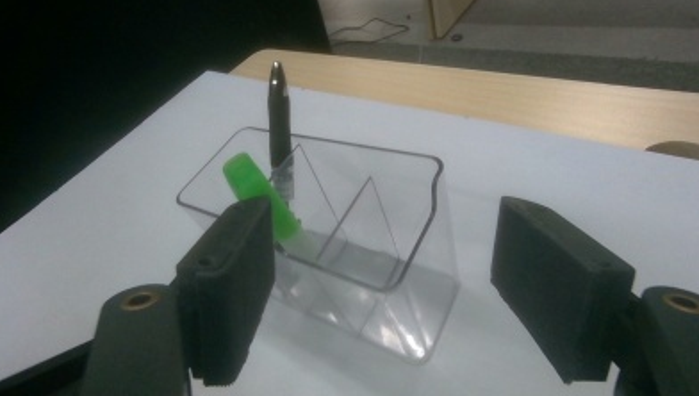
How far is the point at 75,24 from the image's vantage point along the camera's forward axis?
39.51 inches

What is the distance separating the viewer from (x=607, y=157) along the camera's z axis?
26.7 cm

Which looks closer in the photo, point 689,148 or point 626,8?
point 689,148

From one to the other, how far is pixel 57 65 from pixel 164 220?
0.945 metres

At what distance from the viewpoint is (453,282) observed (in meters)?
0.226

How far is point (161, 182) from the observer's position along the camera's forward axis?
0.395m

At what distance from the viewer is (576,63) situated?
4.637 feet

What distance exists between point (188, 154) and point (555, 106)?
36.9 centimetres

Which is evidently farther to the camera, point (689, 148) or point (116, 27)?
point (116, 27)

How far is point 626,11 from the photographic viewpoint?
5.056ft

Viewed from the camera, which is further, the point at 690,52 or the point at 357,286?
the point at 690,52

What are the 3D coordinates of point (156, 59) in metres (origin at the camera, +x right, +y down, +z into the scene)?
(-0.594, -0.425, 1.179)

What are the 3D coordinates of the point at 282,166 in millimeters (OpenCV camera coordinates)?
(-36, -17, 208)

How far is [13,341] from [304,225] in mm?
276

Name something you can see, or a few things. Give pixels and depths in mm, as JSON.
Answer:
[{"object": "upright pen", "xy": [279, 123], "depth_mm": 201}]

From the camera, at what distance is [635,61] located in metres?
1.335

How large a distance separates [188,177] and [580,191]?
1.126 ft

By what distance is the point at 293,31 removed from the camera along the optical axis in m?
1.501
